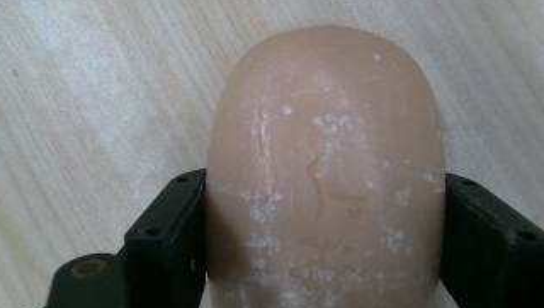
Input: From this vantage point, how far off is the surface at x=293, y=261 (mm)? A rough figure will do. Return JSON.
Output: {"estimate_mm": 68}
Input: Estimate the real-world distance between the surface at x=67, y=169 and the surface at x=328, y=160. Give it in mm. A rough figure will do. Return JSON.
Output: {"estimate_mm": 82}
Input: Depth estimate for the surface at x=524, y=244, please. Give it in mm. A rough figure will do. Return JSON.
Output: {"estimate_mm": 61}
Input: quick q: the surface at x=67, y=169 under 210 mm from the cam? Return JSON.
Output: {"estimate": true}
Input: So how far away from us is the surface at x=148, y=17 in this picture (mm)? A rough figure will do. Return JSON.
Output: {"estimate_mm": 107}
